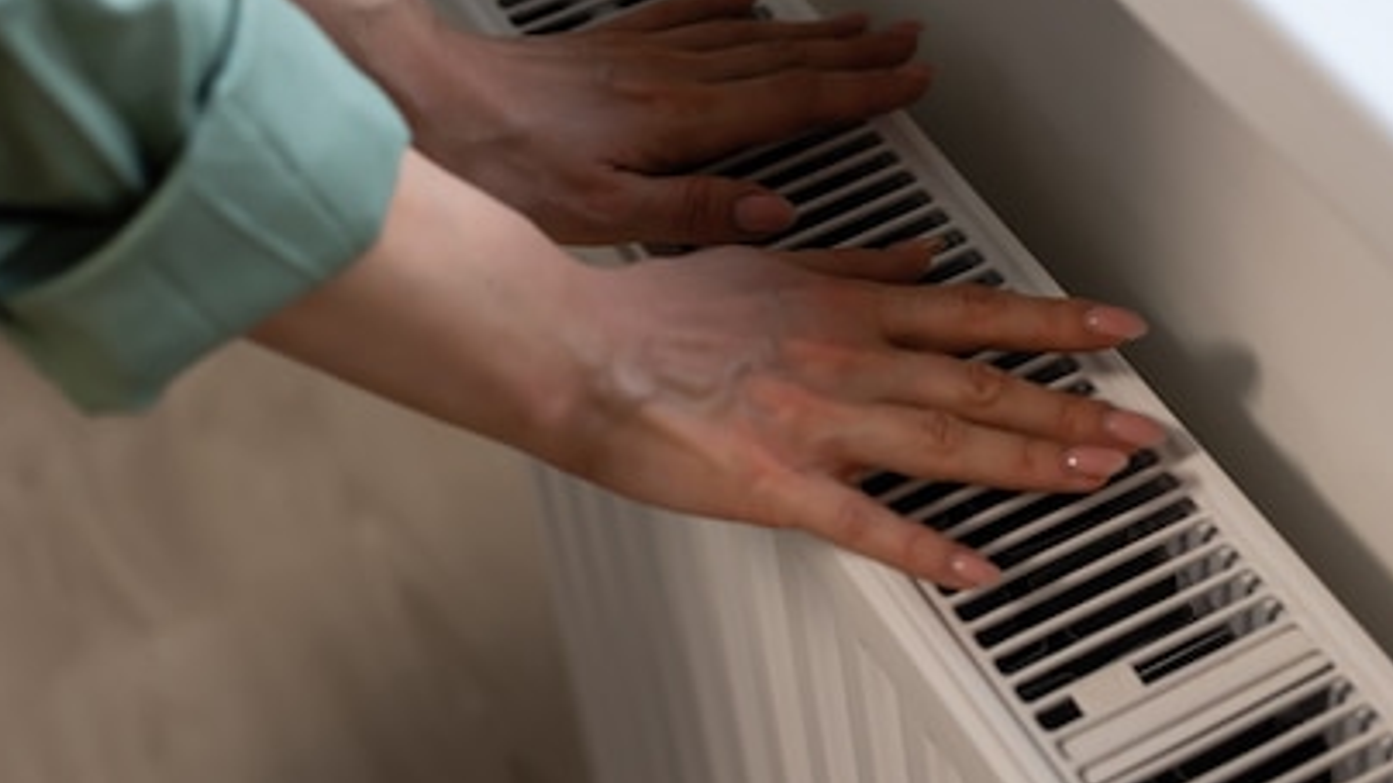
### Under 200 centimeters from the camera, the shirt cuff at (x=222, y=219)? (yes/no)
Yes.

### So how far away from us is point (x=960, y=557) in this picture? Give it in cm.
121 centimeters.

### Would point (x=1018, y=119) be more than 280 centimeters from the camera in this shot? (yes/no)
No.

